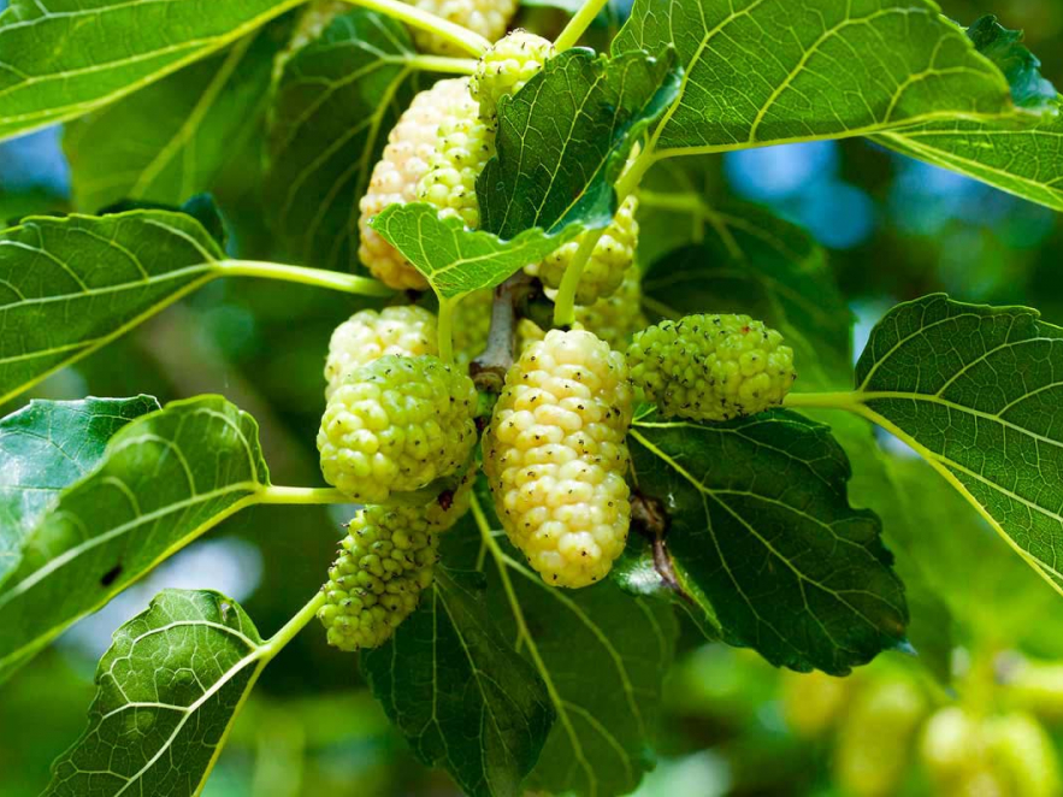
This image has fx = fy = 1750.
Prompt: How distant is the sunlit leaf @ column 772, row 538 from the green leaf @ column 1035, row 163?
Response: Estimated: 4.8 cm.

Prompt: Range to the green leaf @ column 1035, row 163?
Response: The camera is 17.5 cm from the green leaf @ column 1035, row 163.

